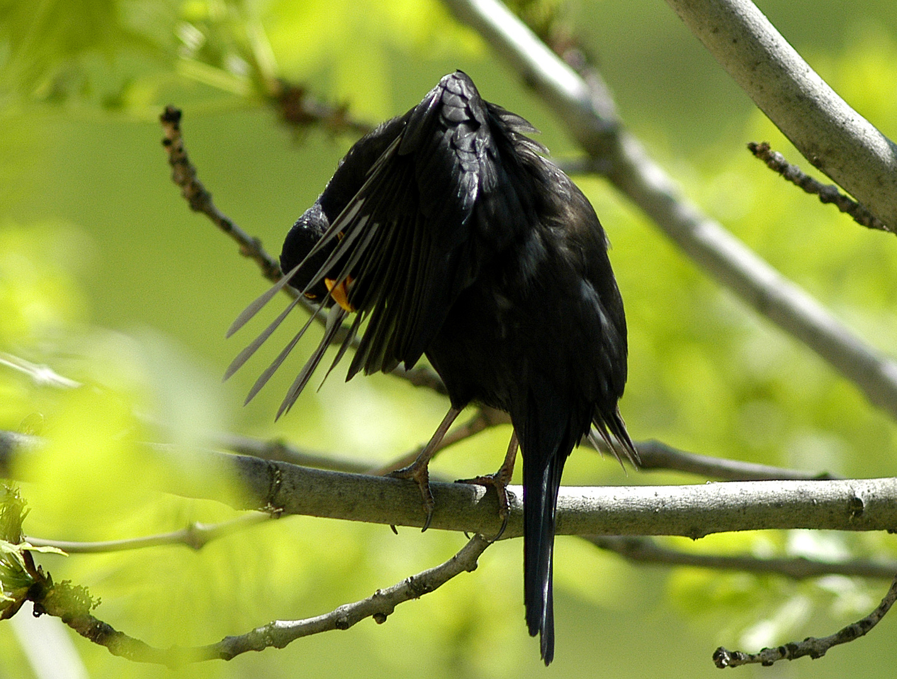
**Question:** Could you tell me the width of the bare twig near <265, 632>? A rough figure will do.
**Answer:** 7 mm

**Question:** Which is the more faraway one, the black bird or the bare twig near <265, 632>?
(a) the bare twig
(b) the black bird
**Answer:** b

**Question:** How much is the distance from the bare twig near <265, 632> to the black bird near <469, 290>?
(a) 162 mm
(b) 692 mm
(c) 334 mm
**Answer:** a

